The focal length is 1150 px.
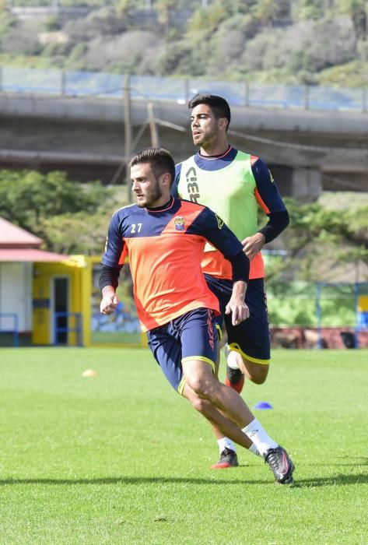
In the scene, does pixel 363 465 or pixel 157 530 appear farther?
pixel 363 465

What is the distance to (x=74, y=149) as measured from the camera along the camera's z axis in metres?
49.7

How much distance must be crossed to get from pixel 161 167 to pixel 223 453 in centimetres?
222

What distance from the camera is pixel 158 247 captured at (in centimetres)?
727

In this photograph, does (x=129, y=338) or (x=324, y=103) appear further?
(x=324, y=103)

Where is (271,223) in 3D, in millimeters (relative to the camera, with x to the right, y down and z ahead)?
(614, -340, 8031)

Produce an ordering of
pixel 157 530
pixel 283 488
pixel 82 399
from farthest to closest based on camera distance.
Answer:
pixel 82 399 → pixel 283 488 → pixel 157 530

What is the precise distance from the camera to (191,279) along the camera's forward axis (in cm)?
732

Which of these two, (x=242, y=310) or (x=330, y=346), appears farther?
(x=330, y=346)

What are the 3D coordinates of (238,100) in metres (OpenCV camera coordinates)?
(2.41, -7.63, 50.94)

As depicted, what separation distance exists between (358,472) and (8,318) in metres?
30.7

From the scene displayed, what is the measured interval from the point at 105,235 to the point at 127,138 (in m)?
3.93

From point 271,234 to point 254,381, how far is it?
3.70 ft

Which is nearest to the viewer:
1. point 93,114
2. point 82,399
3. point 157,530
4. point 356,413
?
point 157,530

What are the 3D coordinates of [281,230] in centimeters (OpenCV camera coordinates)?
(68, -29, 802)

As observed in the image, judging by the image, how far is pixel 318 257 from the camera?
43281mm

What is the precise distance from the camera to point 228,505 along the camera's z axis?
21.0 ft

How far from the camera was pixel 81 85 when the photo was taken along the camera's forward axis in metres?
49.3

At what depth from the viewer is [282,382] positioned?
61.5 ft

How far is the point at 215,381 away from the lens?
709cm

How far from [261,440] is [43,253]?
3070 centimetres

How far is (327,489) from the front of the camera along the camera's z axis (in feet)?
22.8

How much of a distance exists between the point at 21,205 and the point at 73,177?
28.3 ft
